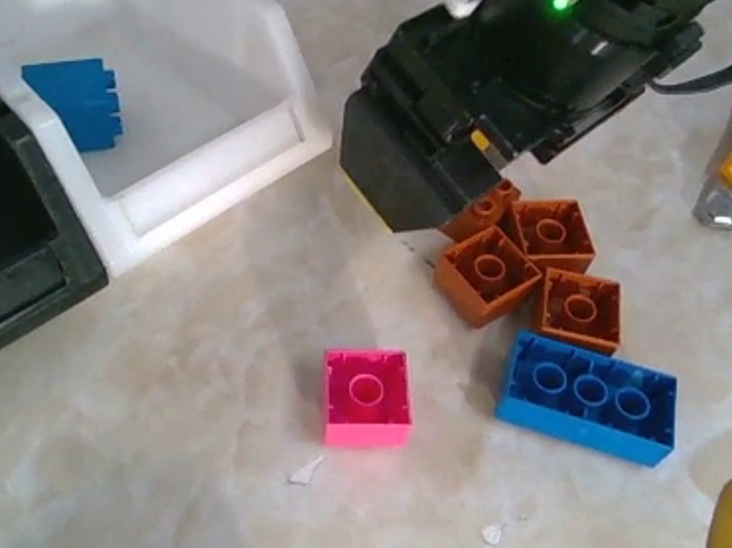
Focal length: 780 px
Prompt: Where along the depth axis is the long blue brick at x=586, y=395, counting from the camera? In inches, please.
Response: Around 12.3 inches.

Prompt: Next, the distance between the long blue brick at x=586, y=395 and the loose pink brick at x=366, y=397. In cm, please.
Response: It's about 8.7 centimetres.

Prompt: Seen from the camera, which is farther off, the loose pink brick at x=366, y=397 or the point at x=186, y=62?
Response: It's the point at x=186, y=62.

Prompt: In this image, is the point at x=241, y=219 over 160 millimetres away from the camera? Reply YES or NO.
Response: YES.

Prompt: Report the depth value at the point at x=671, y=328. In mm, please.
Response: Maybe 351 millimetres.

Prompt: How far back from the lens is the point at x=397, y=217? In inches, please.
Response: The point at x=397, y=217 sits about 12.2 inches away.

